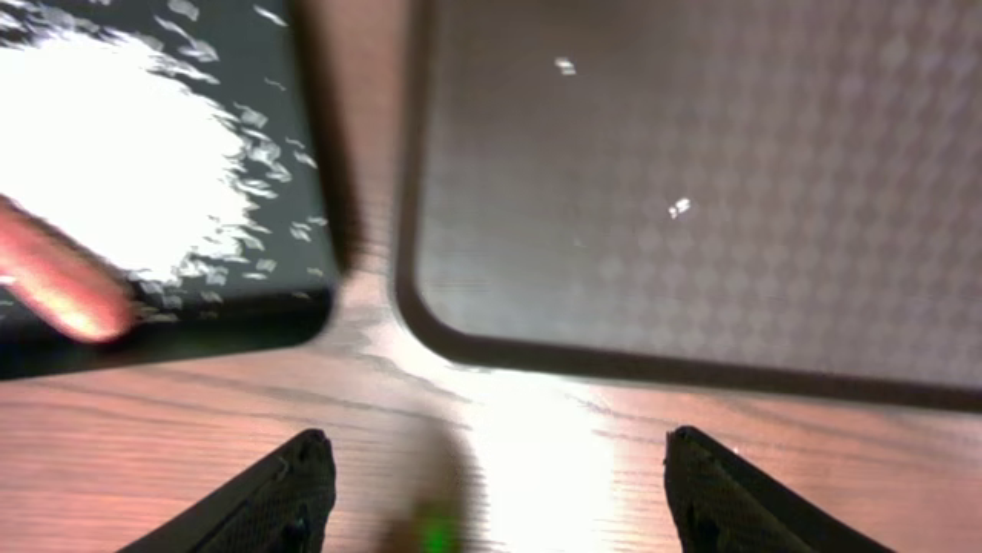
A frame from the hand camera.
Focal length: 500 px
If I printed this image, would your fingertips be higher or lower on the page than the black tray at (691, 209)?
lower
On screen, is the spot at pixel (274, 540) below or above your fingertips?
below
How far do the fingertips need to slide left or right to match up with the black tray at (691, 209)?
103 millimeters right
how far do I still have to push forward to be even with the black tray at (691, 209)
approx. 180 millimeters
